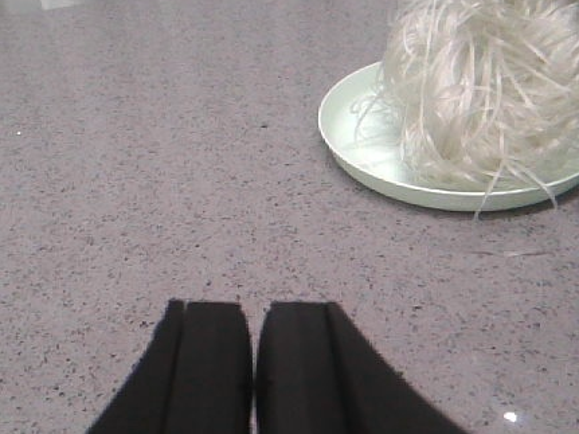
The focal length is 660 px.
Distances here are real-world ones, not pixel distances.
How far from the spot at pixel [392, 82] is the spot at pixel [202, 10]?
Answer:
34.5 cm.
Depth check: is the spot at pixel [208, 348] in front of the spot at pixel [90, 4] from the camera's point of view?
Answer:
Yes.
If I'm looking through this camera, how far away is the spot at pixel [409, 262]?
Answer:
35.7 cm.
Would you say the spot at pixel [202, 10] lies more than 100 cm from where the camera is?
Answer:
No.
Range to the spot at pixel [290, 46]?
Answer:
59.6 cm.
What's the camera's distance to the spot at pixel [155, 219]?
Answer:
40.4 cm.
